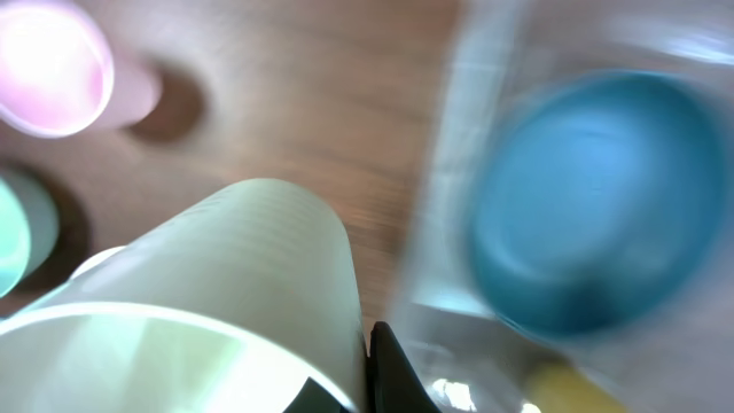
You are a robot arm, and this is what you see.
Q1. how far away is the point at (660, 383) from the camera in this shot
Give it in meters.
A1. 0.366 m

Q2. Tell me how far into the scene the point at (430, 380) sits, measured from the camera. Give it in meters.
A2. 0.356 m

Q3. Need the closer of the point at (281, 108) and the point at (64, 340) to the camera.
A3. The point at (64, 340)

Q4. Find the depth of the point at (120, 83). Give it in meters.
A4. 0.222 m

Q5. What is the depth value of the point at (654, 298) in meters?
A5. 0.296 m

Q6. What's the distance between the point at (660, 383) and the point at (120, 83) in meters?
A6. 0.526 m

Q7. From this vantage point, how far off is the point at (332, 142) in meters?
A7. 0.308 m

